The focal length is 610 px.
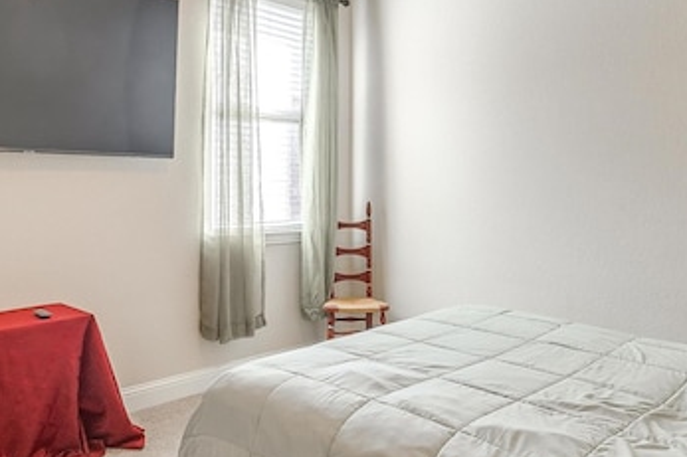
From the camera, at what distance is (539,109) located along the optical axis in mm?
3285

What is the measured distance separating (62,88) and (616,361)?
2.57 m

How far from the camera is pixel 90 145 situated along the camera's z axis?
9.77 ft

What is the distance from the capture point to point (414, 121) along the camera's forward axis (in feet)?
12.8

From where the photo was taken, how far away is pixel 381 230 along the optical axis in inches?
164

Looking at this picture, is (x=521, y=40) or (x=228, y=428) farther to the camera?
(x=521, y=40)

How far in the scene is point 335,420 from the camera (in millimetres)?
1534

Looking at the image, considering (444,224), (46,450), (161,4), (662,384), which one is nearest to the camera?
(662,384)

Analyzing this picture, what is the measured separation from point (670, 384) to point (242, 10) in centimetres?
291

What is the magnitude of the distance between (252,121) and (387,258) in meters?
1.28

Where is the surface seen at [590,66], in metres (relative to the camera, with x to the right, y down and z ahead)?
(1.28, -0.84, 3.07)

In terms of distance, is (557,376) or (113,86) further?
(113,86)

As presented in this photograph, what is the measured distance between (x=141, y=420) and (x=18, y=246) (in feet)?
3.41

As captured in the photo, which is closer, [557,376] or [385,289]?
[557,376]

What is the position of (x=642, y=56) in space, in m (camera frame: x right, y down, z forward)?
(1.46, -0.84, 2.89)

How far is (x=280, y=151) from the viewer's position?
392 cm

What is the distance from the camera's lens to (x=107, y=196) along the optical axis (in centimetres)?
316

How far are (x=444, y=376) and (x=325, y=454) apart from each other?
0.45 meters

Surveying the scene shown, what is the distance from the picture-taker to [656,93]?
9.36 feet

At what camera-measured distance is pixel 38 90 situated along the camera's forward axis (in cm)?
278

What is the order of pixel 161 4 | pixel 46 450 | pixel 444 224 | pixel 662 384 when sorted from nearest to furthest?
1. pixel 662 384
2. pixel 46 450
3. pixel 161 4
4. pixel 444 224

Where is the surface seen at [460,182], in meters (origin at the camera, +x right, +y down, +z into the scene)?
(0.71, -0.28, 3.68)

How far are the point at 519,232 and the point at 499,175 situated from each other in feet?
1.15
